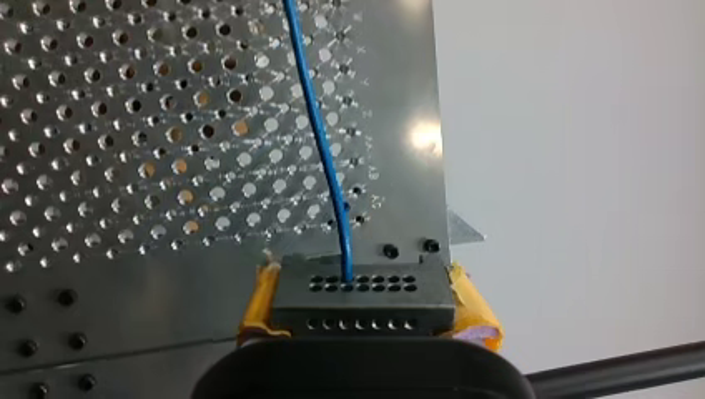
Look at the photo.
In this image, the depth of point (135, 245) is roughly thirteen inches.
The distance from the camera to point (17, 251) is twelve inches.
The camera sees point (345, 201) at a depth of thirteen inches.
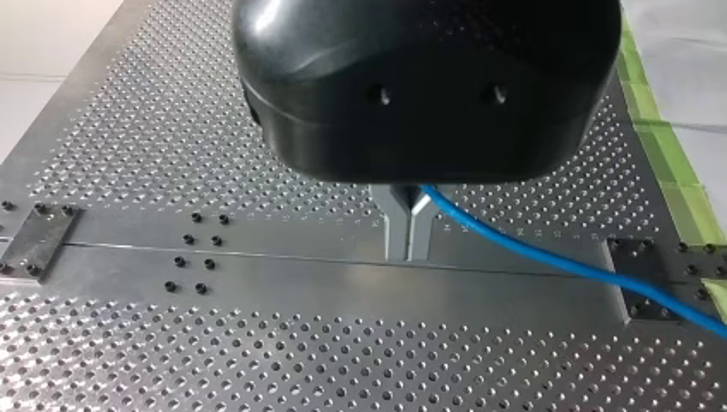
In this image, the depth of point (460, 304) is roughly twenty inches.
The distance from the camera to point (120, 30) is thirty-two inches.
The camera sees the bench @ (172, 361) at a depth of eighteen inches.
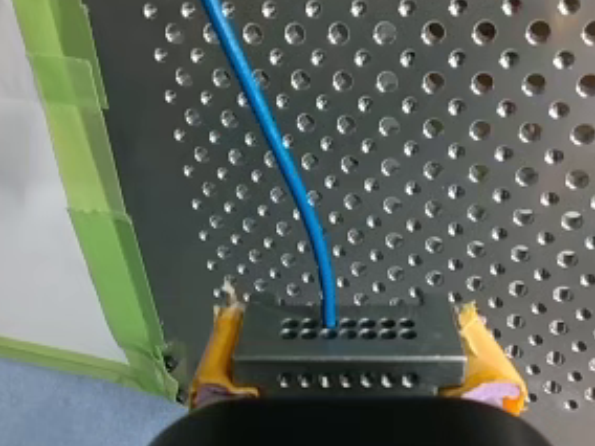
In this image, the depth of the perforated table @ (573, 183) is roughly ten inches.
The distance from the camera to point (549, 68) is ten inches.
The camera sees the dark grey connector @ (348, 361) at a depth of four inches.
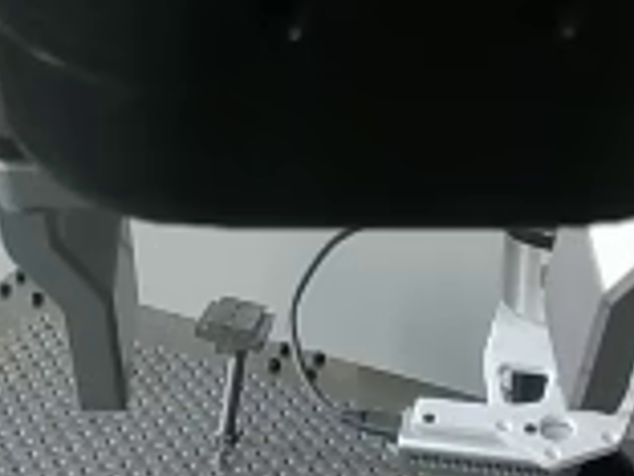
In this image, the depth of point (87, 437) is roughly thirty-four inches.
The distance from the camera to point (156, 445) is thirty-four inches.
The camera sees point (432, 274) at a depth of fifty-seven inches.
